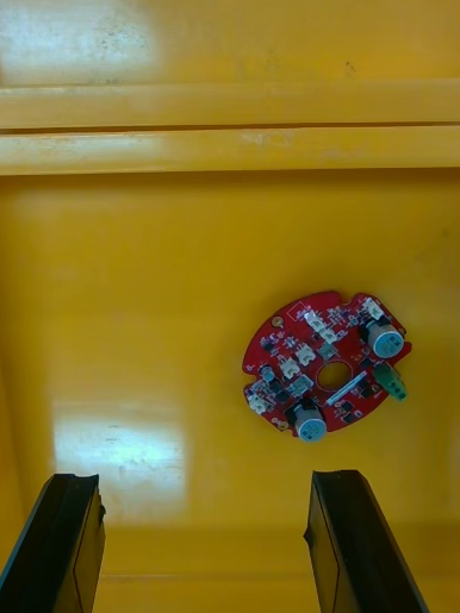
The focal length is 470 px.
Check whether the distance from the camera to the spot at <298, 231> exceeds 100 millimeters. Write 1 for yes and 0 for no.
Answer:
1
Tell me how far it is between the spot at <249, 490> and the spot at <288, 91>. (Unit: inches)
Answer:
9.3 inches
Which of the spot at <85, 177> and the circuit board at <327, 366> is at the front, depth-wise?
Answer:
the spot at <85, 177>
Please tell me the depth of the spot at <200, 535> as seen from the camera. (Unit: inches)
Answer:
12.3 inches
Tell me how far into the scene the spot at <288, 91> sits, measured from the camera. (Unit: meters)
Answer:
0.164 meters
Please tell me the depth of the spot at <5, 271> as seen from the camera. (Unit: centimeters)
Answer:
24.8 centimeters
